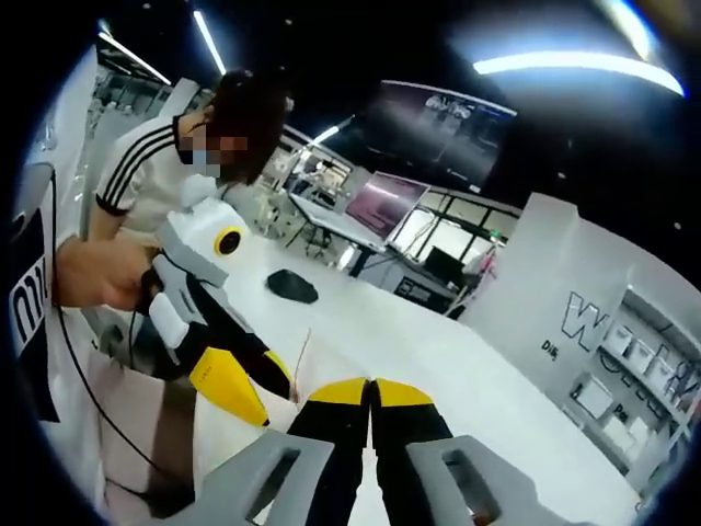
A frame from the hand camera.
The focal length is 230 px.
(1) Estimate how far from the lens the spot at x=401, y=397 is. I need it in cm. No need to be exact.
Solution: About 9 cm from the camera.
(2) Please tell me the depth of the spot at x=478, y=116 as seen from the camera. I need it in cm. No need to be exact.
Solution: I'd estimate 57 cm.
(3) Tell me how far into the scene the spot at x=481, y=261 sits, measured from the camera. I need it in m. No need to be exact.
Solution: 2.60 m.
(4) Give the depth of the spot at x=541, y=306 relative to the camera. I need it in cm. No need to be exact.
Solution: 212 cm from the camera.
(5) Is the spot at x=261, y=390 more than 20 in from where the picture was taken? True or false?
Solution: false
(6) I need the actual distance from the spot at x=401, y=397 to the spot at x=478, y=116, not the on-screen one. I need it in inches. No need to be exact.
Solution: It comes to 33 in.
